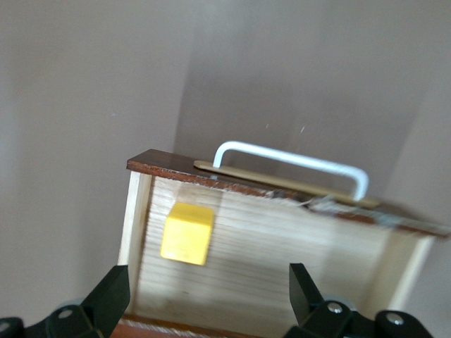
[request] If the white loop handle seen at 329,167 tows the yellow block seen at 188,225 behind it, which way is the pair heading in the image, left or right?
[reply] right
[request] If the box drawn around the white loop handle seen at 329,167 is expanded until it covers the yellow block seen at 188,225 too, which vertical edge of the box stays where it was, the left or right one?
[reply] right
